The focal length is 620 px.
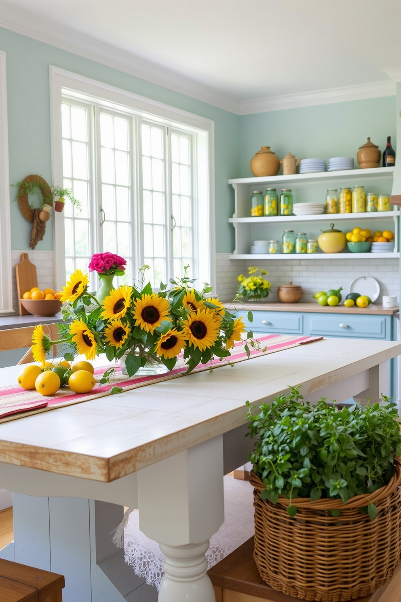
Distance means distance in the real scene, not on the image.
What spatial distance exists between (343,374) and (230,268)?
4.22 m

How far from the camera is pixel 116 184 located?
4.91m

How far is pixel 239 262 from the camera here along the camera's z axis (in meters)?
6.35

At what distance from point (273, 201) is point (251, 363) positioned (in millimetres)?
3998

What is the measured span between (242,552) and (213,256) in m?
4.42

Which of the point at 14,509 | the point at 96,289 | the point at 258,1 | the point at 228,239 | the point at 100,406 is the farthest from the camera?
the point at 228,239

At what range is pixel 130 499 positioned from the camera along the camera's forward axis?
133cm

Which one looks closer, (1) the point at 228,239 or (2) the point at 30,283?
(2) the point at 30,283

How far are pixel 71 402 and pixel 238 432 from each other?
0.46 m

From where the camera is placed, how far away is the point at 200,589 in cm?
133

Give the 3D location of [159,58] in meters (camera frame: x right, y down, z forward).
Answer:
(-0.31, -1.84, 4.74)

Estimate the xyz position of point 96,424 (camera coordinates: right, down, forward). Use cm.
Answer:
(-22, 26, 131)

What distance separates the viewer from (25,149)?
3973 mm

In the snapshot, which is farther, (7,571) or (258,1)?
(258,1)

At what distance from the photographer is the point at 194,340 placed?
176 cm

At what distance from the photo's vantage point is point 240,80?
17.5 ft

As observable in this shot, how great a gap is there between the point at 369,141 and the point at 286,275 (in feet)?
4.82

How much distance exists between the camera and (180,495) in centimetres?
127

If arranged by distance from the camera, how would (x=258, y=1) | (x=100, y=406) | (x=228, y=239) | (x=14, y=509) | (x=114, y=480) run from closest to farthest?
(x=114, y=480) < (x=100, y=406) < (x=14, y=509) < (x=258, y=1) < (x=228, y=239)

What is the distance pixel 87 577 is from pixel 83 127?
3470mm

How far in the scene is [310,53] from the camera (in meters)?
4.64

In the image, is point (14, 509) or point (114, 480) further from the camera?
point (14, 509)

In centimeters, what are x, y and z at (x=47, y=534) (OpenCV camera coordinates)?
(-49, 74, 199)
